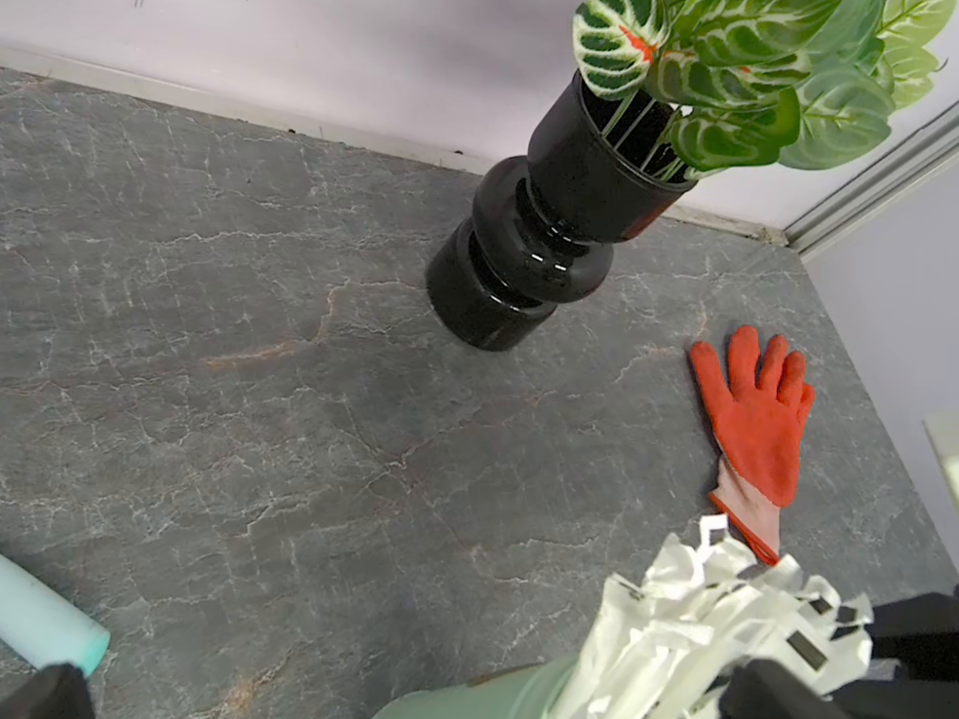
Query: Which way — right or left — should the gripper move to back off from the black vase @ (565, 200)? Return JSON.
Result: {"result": "left"}
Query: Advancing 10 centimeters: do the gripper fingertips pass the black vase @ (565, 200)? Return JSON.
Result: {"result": false}
